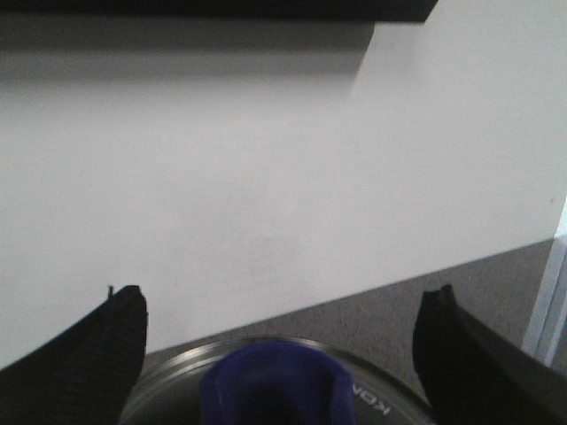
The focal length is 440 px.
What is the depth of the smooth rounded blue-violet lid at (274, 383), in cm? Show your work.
Actual span ≈ 5.5 cm
Edges: (201, 383), (352, 383)
Apparent span = 352 − 201 = 151 px
Depth = focal length × actual span ÷ apparent span = 440 × 5.5 ÷ 151 = 16.0 cm
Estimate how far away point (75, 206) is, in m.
0.350
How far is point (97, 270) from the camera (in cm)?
37.7
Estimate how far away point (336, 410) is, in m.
0.151
